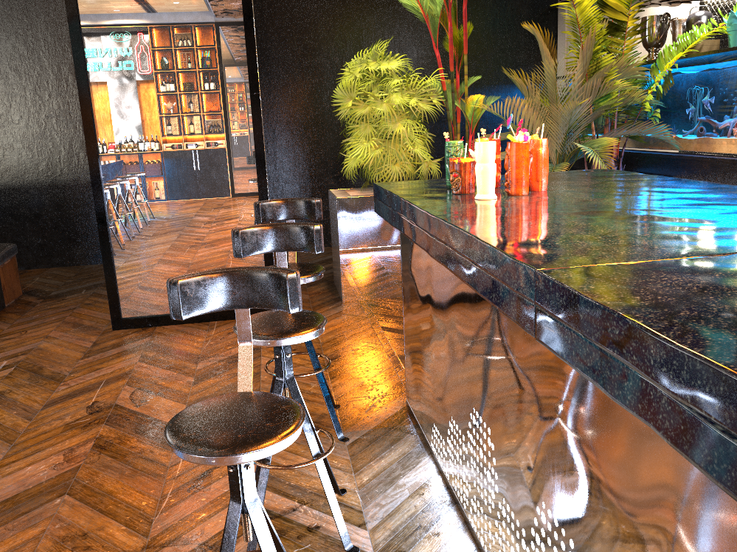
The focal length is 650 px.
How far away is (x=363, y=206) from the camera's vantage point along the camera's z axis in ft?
17.4

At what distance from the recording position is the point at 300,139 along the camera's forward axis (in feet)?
24.9

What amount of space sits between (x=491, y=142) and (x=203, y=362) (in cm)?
263

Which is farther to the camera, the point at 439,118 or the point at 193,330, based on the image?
the point at 439,118

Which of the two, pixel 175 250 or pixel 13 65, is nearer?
pixel 175 250

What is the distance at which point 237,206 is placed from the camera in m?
4.95

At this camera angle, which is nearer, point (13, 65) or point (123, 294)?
point (123, 294)

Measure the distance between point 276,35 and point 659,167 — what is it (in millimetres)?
4276

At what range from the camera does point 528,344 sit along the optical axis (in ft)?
5.42

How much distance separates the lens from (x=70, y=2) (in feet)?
14.6

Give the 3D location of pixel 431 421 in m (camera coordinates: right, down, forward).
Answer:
(0.28, 0.64, 2.85)

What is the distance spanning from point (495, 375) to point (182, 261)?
11.7ft

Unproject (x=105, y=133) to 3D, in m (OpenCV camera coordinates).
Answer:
(-1.89, -1.02, 4.69)

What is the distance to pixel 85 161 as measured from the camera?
287 inches

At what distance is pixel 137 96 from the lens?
184 inches

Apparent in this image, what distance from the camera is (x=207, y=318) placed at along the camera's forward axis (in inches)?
200

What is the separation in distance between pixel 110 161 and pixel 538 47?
5.27m

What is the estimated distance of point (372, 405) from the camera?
3.45m

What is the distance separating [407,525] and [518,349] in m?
1.04

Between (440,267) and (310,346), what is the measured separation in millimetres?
899

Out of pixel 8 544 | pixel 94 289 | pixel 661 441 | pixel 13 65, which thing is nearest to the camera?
pixel 661 441

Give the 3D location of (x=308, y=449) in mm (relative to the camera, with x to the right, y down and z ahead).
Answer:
(-279, 800, 3022)

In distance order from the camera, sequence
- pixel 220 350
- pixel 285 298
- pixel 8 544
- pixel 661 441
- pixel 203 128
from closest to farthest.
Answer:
1. pixel 661 441
2. pixel 285 298
3. pixel 8 544
4. pixel 220 350
5. pixel 203 128
